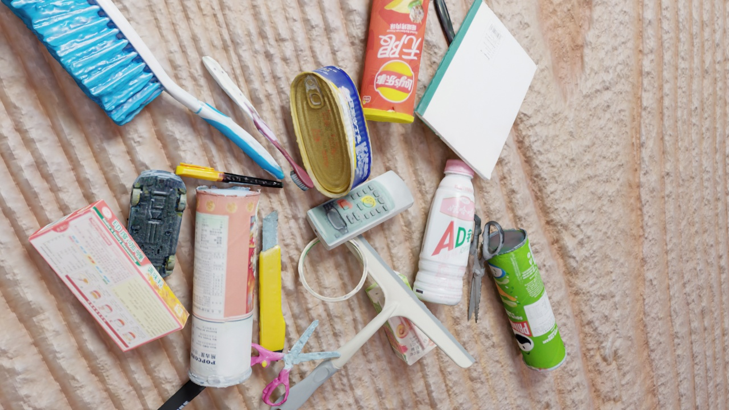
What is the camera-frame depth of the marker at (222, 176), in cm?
59.5
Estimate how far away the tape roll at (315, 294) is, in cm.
65.2
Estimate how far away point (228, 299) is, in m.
0.548
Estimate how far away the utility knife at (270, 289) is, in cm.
64.0
